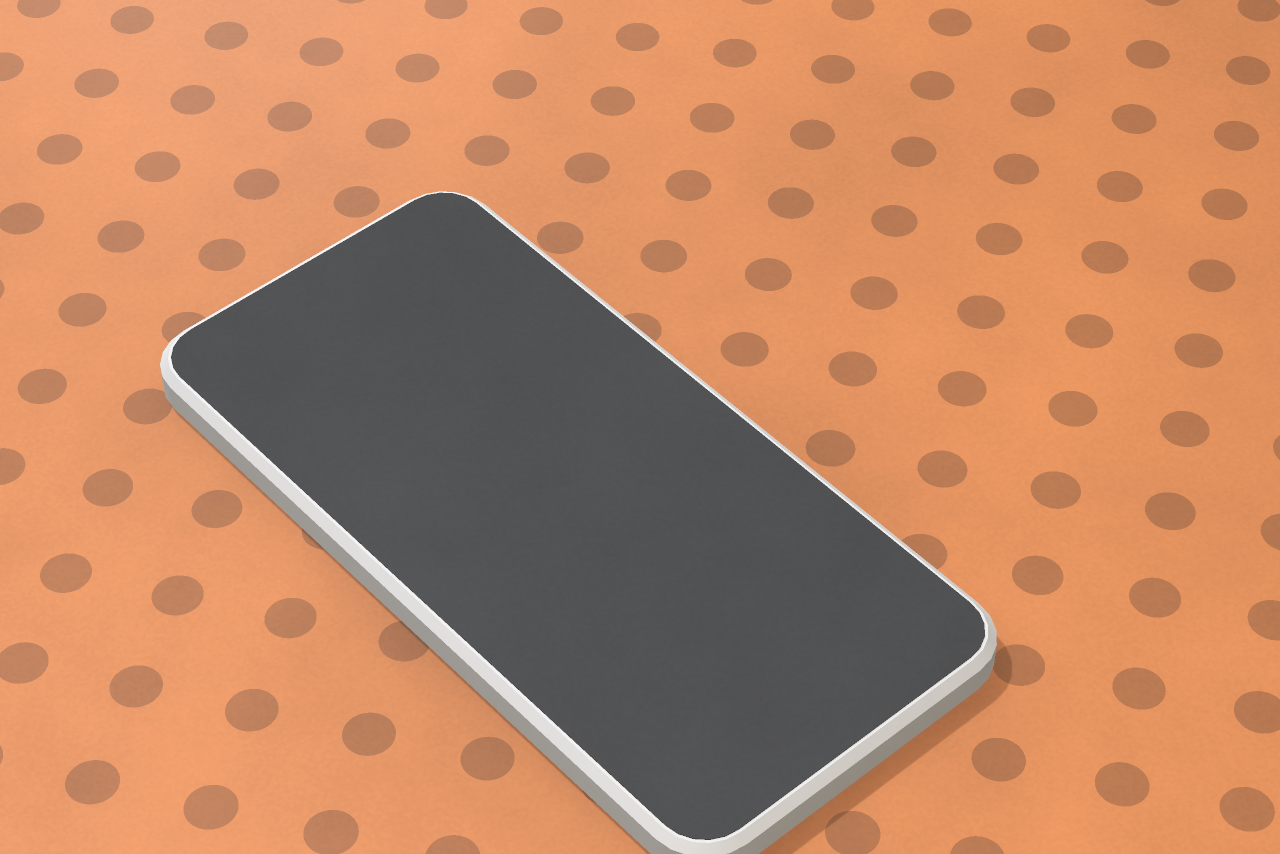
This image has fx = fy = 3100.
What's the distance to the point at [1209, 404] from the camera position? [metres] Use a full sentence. Seen from the camera, the point at [1209, 404] lies at a depth of 0.537 m.
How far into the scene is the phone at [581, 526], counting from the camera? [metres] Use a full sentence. The distance from the camera to the phone at [581, 526] is 0.506 m.
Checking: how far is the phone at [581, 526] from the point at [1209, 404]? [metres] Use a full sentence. The distance of the phone at [581, 526] from the point at [1209, 404] is about 0.114 m.
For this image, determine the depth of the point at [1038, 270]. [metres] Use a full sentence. From where the picture was taken, the point at [1038, 270] is about 0.559 m away.
